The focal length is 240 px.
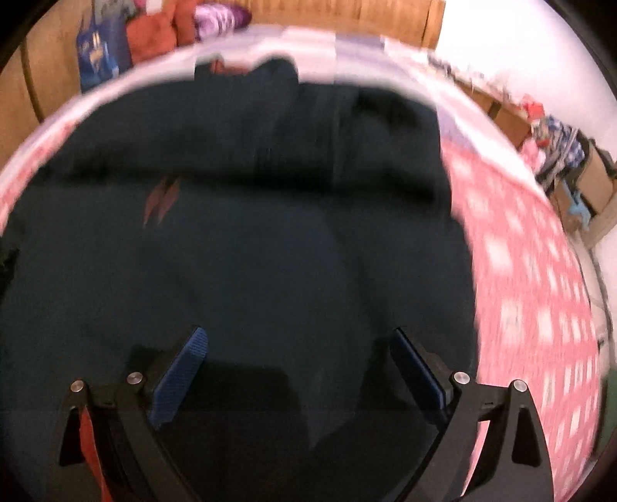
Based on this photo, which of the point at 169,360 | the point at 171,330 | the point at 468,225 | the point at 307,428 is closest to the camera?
the point at 169,360

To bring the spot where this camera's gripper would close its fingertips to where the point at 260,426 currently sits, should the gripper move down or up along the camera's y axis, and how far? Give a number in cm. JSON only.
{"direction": "down", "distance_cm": 4.7}

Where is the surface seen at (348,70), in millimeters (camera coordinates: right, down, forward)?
(121, -521, 491)

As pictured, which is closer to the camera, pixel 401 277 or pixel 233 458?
pixel 233 458

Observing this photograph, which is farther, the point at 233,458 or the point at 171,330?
the point at 171,330

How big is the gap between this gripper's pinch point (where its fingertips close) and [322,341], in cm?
1.3

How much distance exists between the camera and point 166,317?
0.12m

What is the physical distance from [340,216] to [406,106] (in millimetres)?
159

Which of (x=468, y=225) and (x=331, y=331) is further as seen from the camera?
(x=468, y=225)

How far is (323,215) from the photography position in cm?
17.2

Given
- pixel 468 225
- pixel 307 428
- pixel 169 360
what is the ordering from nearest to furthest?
pixel 169 360, pixel 307 428, pixel 468 225

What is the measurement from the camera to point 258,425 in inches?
3.84

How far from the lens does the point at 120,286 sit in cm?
12.6

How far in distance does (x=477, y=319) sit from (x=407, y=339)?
12.2cm

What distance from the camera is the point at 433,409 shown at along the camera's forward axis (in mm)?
63

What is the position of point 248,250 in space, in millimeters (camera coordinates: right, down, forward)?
(-37, -7, 153)

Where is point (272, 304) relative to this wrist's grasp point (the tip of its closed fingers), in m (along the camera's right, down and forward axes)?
(-0.020, -0.011, 0.008)

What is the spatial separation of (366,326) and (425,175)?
0.467 feet

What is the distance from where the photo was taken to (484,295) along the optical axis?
0.576 ft

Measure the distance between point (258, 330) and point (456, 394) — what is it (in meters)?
0.10

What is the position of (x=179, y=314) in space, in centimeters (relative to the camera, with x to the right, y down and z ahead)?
(-7.5, 3.2, 12.7)

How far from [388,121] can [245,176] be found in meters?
0.16

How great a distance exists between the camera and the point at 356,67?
0.53 meters

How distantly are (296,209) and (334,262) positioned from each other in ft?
0.16

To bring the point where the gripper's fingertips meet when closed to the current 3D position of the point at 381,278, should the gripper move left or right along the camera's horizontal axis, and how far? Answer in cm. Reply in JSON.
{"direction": "right", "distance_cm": 5.0}

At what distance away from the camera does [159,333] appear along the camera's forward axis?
0.386 feet

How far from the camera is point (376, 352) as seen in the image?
5.07 inches
